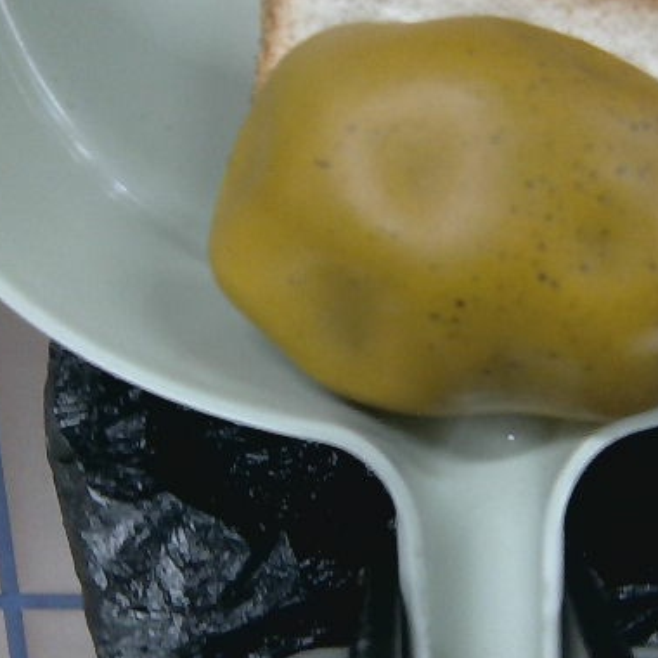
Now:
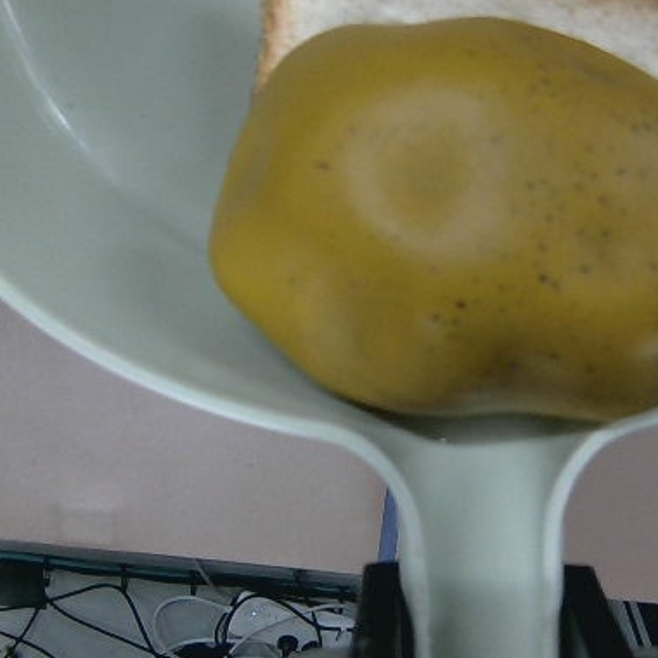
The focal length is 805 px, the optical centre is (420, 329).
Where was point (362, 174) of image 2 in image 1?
moved
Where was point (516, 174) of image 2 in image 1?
moved
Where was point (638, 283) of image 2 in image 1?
moved
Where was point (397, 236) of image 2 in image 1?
moved
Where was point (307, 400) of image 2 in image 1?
moved
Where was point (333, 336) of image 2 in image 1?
moved
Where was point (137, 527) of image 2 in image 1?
out of view
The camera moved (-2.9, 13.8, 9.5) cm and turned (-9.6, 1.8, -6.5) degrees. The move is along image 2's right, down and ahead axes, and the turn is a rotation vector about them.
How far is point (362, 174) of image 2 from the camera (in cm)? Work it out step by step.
Match in image 1: it moved, so can't triangulate
Depth ≈ 11.7 cm
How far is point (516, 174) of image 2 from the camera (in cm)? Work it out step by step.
Match in image 1: it moved, so can't triangulate
Depth ≈ 11.5 cm
